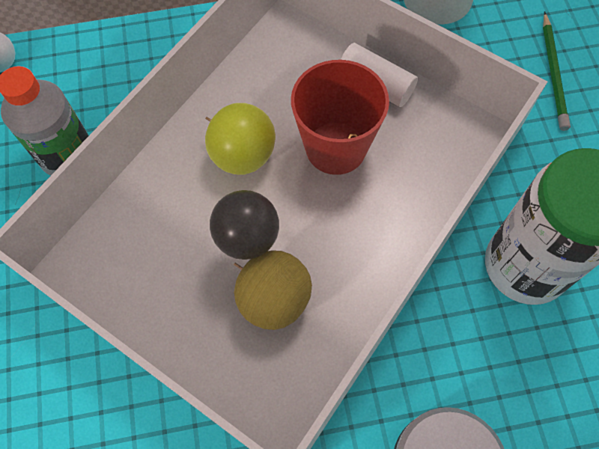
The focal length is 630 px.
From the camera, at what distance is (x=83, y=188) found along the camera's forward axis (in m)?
0.576

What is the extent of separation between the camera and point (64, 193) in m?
0.555

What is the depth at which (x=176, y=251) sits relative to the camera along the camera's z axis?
0.583 meters

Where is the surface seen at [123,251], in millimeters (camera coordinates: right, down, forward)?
(-162, 24, 583)

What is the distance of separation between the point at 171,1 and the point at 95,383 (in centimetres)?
81.6

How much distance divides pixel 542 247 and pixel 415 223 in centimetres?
14.8

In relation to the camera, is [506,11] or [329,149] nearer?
[329,149]

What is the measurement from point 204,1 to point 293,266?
0.804m

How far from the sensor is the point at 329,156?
0.567m

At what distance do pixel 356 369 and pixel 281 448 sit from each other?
105mm

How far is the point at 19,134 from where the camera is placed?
54.6cm

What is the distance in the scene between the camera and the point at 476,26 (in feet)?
2.243

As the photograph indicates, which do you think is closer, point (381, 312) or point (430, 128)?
point (381, 312)

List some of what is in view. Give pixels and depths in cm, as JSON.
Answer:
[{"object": "ball", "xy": [244, 224], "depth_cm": 48.9}, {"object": "cylinder", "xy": [387, 71], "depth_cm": 61.8}, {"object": "pencil", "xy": [555, 75], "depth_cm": 64.6}, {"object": "cup", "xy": [338, 113], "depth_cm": 61.8}]

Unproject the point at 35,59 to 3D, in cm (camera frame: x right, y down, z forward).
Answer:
(-28.1, -17.6, 67.4)

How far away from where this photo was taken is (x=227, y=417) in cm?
52.4

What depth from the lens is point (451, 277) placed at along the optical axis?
573mm

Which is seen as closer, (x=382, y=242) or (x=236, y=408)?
(x=236, y=408)
